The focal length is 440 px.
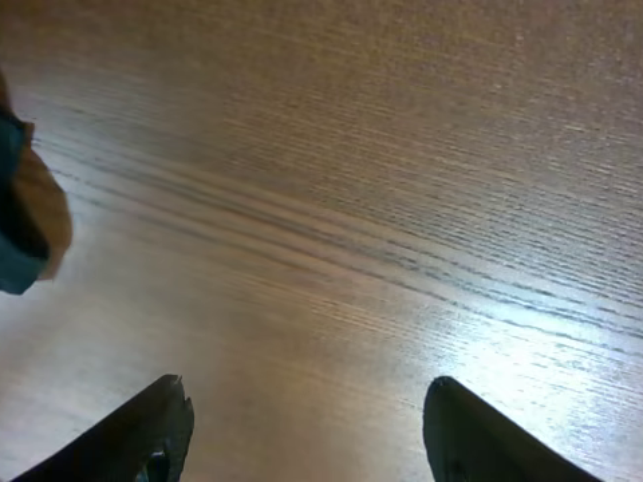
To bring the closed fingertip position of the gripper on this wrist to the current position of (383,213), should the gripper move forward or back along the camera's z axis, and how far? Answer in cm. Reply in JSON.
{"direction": "forward", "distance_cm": 11.0}

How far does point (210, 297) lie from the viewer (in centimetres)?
24.3

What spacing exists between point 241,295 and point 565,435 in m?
0.192

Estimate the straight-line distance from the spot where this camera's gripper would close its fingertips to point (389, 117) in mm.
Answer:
131

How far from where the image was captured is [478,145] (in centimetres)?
18.5

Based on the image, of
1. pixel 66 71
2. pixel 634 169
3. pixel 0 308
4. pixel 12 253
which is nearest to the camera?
pixel 634 169

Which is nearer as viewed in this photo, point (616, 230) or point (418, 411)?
point (616, 230)

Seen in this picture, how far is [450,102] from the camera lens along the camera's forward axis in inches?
7.08

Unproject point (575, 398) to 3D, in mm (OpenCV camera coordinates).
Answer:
(131, 81, 228)

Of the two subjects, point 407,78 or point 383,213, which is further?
point 383,213

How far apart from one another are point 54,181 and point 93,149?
34 millimetres

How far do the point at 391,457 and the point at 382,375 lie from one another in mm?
64

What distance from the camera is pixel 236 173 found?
209mm

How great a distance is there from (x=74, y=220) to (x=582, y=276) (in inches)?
10.27

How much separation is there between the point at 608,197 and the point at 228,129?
0.168 meters

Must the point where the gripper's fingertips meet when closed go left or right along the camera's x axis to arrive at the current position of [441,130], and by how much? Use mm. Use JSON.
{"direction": "right", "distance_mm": 54}

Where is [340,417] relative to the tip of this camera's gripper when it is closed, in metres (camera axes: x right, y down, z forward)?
(0.015, 0.072, 0.168)

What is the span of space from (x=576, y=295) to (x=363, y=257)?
100mm

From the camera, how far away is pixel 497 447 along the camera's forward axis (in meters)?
0.063

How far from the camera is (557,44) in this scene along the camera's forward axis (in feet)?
0.542

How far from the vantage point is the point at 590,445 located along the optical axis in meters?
0.239

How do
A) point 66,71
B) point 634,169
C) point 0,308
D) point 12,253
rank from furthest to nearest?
point 0,308 > point 12,253 > point 66,71 > point 634,169

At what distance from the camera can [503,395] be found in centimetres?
23.6

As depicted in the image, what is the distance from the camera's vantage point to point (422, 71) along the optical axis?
0.177 m

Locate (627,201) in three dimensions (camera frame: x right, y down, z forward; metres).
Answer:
(0.127, -0.016, 0.184)

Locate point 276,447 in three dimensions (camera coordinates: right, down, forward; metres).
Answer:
(-0.030, 0.136, 0.285)
